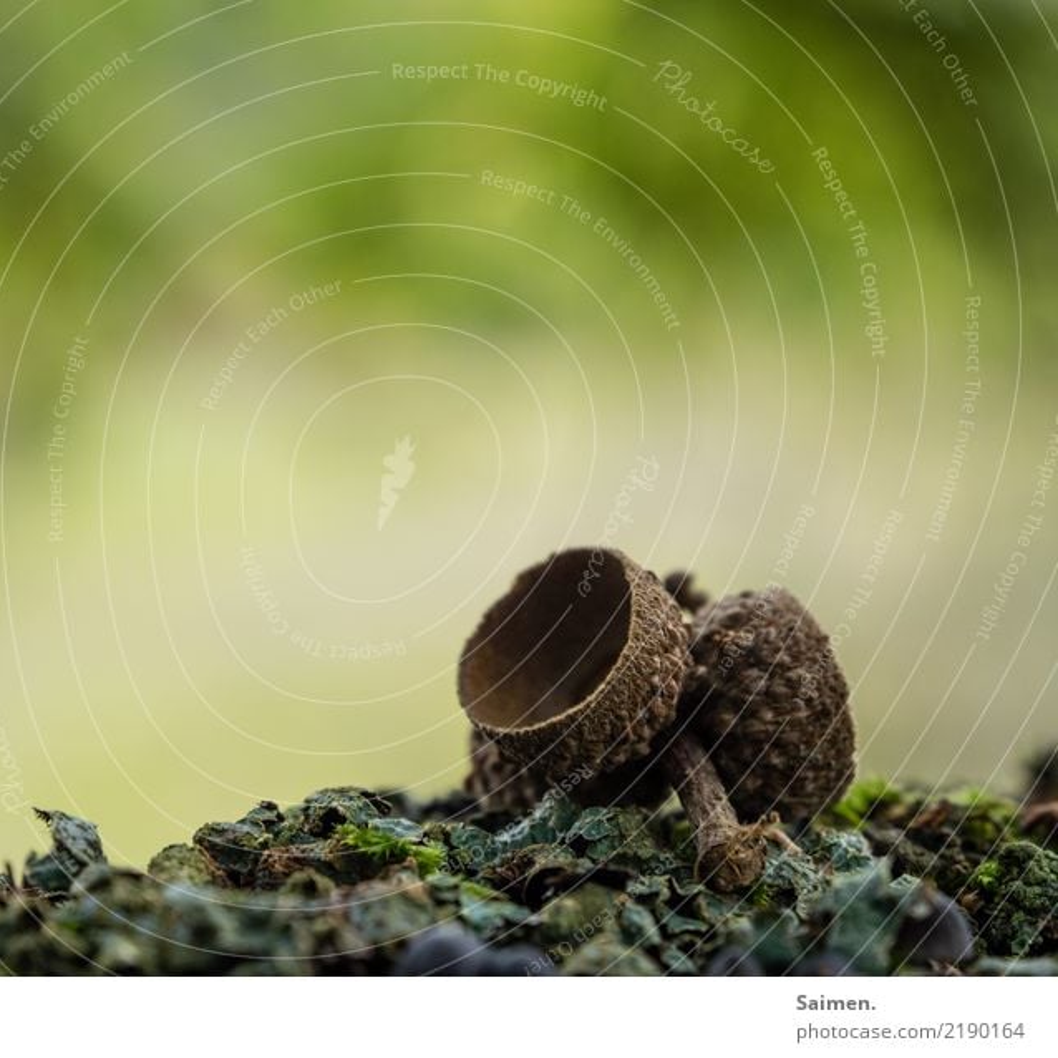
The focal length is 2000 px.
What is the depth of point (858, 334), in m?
0.161
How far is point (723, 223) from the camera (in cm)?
15.8
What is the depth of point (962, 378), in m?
0.161
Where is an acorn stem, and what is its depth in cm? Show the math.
Location: (713, 818)
Edge pixels: (675, 737), (747, 888)
Apparent span = √((747 - 675)² + (888 - 737)²) = 167 px
Actual span ≈ 1.1 cm
Distance from the camera = focal length · actual span / apparent span = 2000 · 1.1 / 167 = 13.2 cm
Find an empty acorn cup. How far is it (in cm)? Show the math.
Location: (572, 672)
Edge pixels: (483, 791), (645, 572)
Apparent span = √((645 - 483)² + (791 - 572)²) = 272 px
Actual span ≈ 1.8 cm
Distance from the camera = focal length · actual span / apparent span = 2000 · 1.8 / 272 = 13.2 cm
